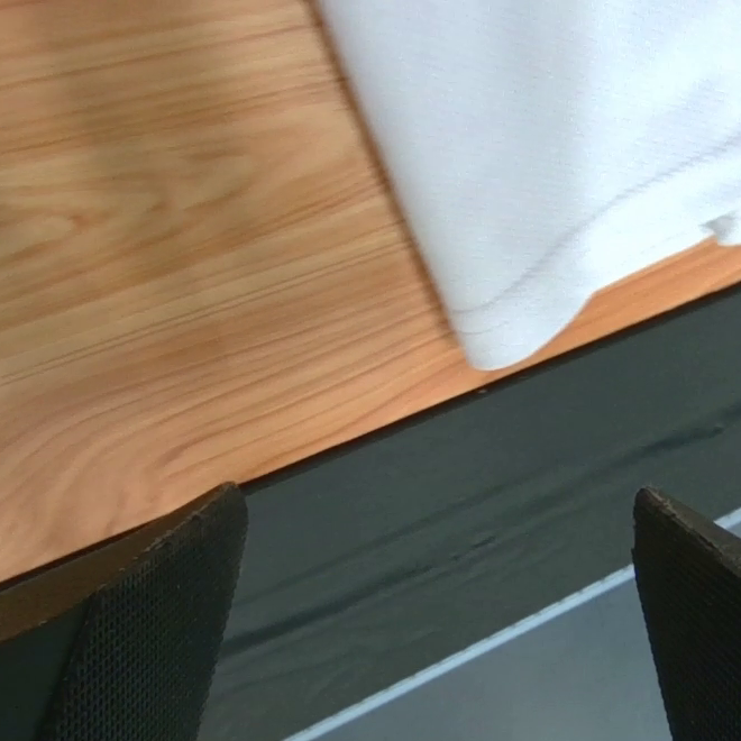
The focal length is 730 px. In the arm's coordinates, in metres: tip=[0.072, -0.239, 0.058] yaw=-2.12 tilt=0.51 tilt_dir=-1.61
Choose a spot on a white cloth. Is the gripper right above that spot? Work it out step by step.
White cloth: at (602, 130)
Going straight down, the gripper lands at: (344, 369)
Offset right in the image ~ 0.068 m
Offset up in the image ~ 0.054 m
Image right, in the arm's axes = (cos(yaw), sin(yaw)) = (cos(-2.12), sin(-2.12)) = (-0.522, -0.853)
Image up, in the arm's axes = (-sin(yaw), cos(yaw)) = (0.853, -0.522)
Move = offset right * image right + offset up * image up = 0.068 * (-0.522, -0.853) + 0.054 * (0.853, -0.522) = (0.011, -0.086) m
Target = tip + move = (0.072, -0.239) + (0.011, -0.086) = (0.083, -0.325) m
Length of the move = sqrt(0.011**2 + (-0.086)**2) = 0.087 m
Lined up (within 0.02 m)? 0.087 >= 0.02, so no
